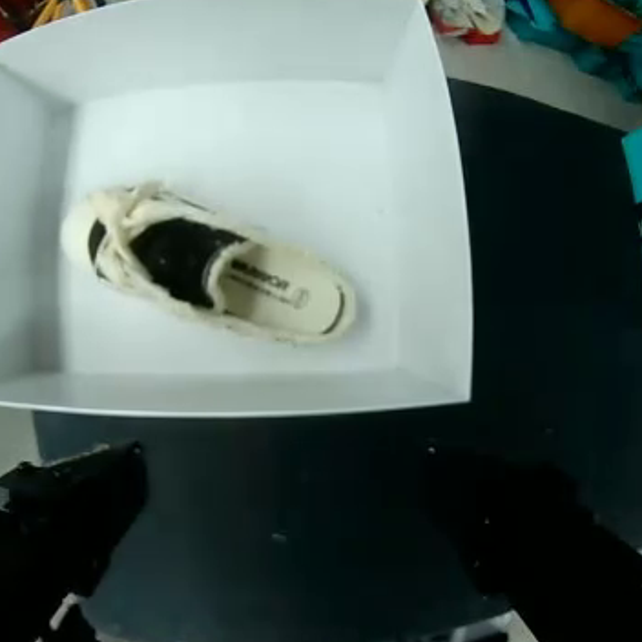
**Question:** Tell me which of the white box at [285, 104] and the shoe at [159, 248] sits nearer to the lens. Answer in a sentence.
**Answer:** Between the white box at [285, 104] and the shoe at [159, 248], the one more in the foreground is the shoe.

**Question:** Let's figure out how wide the shoe at [159, 248] is. Tell me briefly.
**Answer:** The true width of the shoe at [159, 248] is 7.7 cm.

